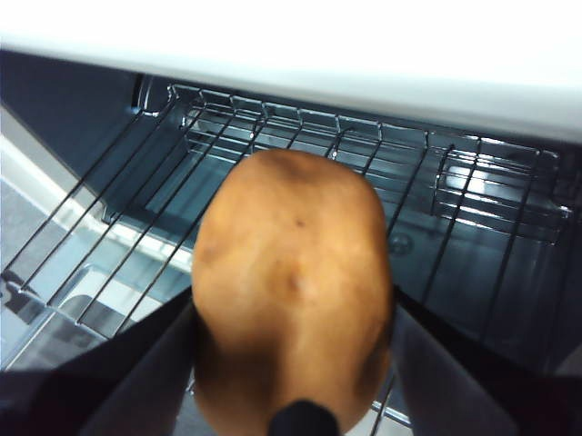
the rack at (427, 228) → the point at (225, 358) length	0.196m.
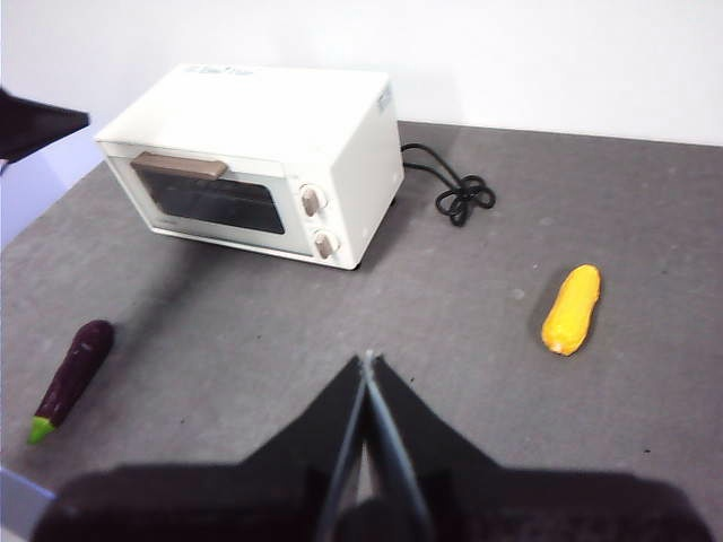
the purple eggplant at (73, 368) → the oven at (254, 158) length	0.351m.
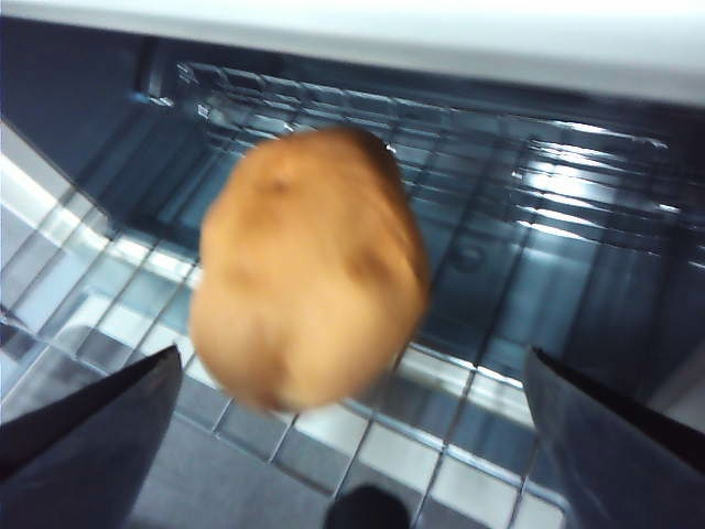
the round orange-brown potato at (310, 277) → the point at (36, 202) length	0.195m.
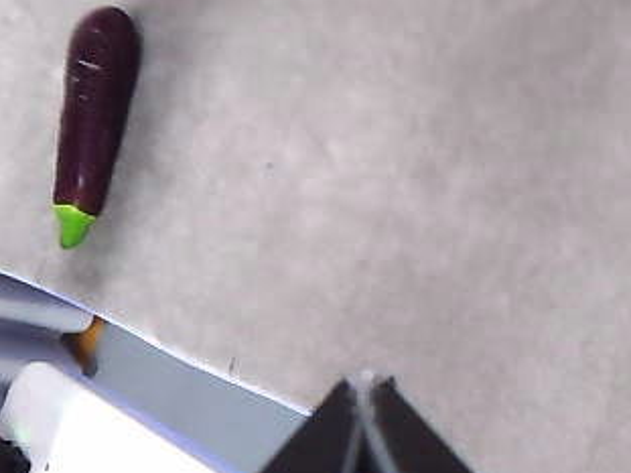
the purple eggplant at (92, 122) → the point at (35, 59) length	0.165m.
